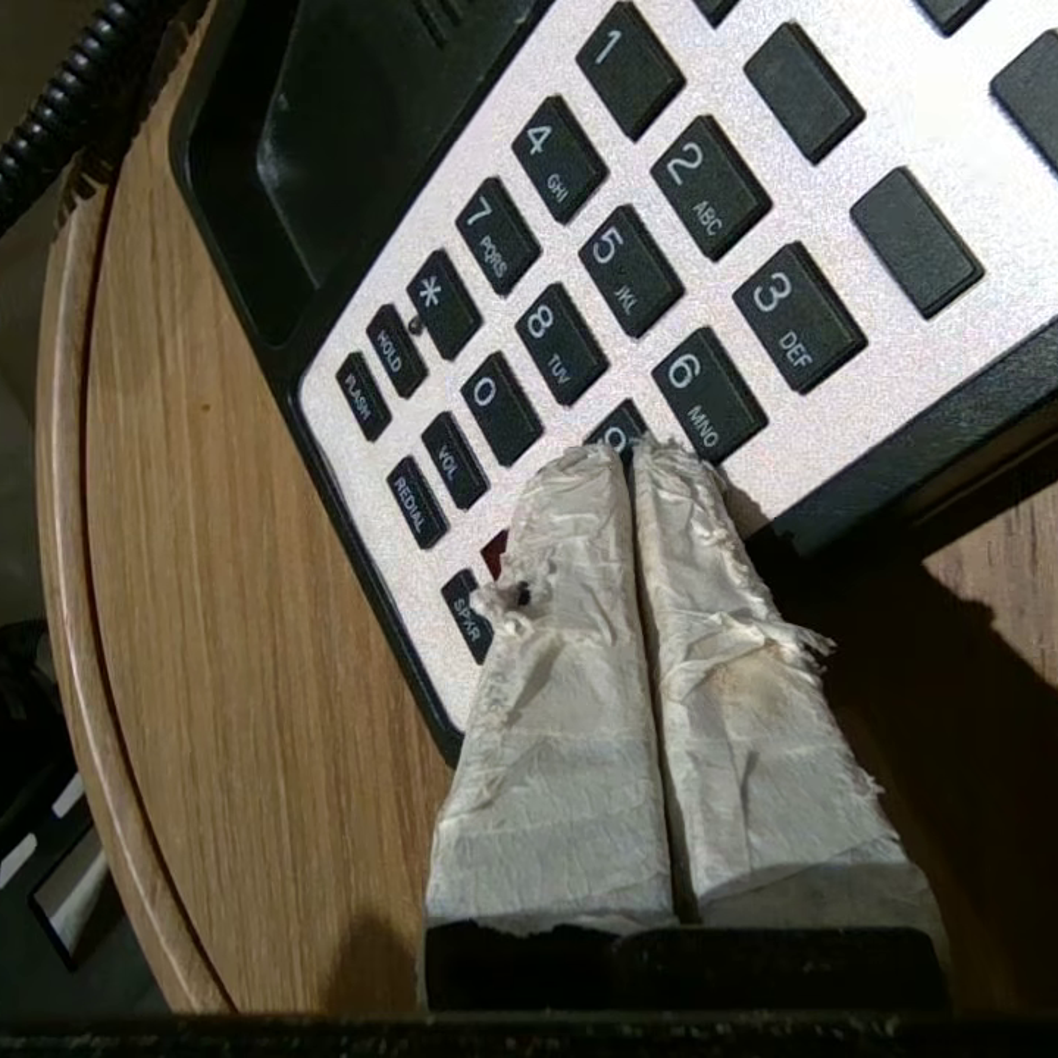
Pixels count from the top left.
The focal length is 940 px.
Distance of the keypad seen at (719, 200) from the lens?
4.7 inches

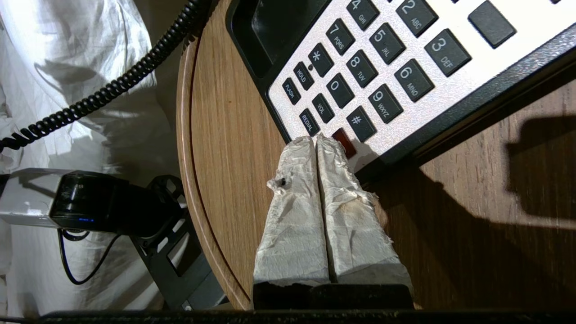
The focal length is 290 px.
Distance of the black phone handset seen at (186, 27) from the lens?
10.8 inches

